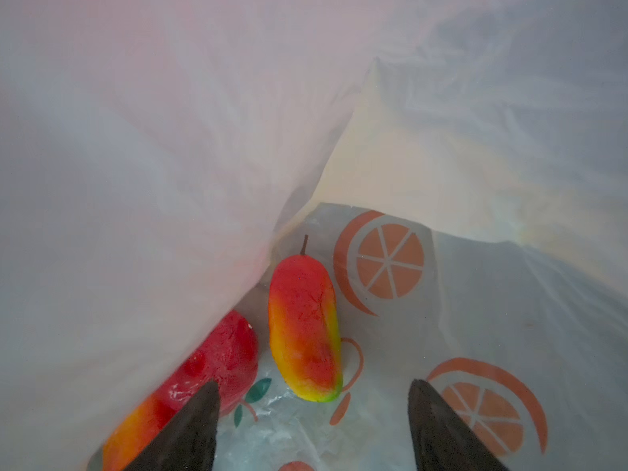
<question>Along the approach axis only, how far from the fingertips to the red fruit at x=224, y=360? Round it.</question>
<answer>approximately 6cm</answer>
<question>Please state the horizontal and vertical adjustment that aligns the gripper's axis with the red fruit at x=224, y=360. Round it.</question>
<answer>6cm left and 5cm down</answer>
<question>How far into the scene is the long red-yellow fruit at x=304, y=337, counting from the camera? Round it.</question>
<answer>approximately 15cm</answer>
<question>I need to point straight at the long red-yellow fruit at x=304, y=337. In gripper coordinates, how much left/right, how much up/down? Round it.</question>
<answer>1cm left and 3cm down</answer>
